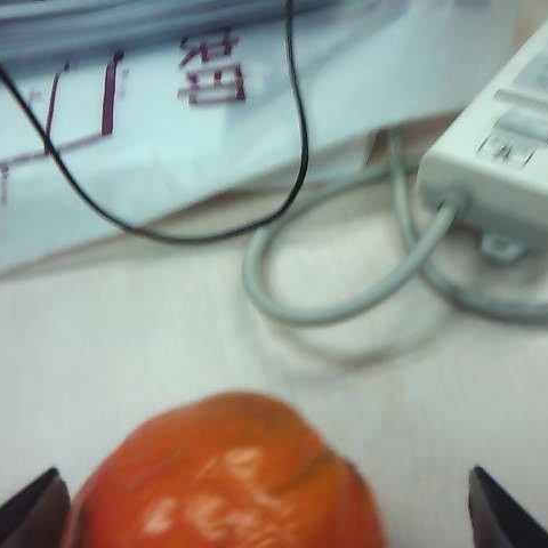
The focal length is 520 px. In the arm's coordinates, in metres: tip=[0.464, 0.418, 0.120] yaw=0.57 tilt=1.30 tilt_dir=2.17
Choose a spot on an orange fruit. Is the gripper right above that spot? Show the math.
Orange fruit: at (227, 473)
Going straight down, the gripper lands at: (266, 474)
Error right in the picture ≈ -0.003 m
Error up in the picture ≈ -0.006 m
Picture right, in the arm's axes = (cos(yaw), sin(yaw)) = (cos(0.57), sin(0.57)) = (0.842, 0.540)
Picture up, in the arm's axes = (-sin(yaw), cos(yaw)) = (-0.540, 0.842)
Move = error right × picture right + error up × picture up = -0.003 × (0.842, 0.540) + (-0.006) × (-0.540, 0.842) = (0.001, -0.007) m
Target = tip + move = (0.464, 0.418) + (0.001, -0.007) = (0.465, 0.411) m
Distance to move = √(0.001² + (-0.007)²) = 0.007 m
Lined up (within 0.02 m)? 0.007 < 0.02, so yes
